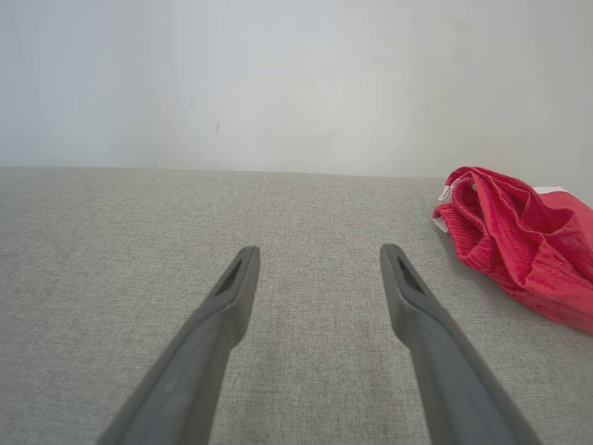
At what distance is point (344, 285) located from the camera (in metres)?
0.196

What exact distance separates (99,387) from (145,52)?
445 millimetres

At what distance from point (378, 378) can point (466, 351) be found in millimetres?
95

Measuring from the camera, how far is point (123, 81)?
1.535ft

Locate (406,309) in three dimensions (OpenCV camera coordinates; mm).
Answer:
(31, 24, 80)

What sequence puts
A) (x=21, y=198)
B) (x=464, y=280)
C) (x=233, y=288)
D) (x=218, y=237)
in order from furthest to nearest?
(x=21, y=198) → (x=218, y=237) → (x=464, y=280) → (x=233, y=288)

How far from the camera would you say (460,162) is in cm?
47.5

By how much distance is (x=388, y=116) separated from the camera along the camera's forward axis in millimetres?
452

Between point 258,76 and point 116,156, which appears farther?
point 116,156

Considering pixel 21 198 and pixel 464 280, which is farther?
pixel 21 198

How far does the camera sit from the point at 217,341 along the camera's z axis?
74mm

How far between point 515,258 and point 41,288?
28.9 cm

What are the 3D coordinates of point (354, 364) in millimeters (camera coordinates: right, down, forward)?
(31, 74, 151)

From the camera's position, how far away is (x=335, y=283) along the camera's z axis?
0.647ft

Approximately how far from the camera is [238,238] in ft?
0.775

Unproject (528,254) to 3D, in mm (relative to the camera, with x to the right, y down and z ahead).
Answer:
(138, 19, 163)

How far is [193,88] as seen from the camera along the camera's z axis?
1.519ft

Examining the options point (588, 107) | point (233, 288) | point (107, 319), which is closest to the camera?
point (233, 288)

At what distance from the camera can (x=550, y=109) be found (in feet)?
1.365

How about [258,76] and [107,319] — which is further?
[258,76]

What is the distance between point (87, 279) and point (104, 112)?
387 millimetres

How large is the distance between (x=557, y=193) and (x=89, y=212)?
422 millimetres

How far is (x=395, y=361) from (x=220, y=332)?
0.372 feet
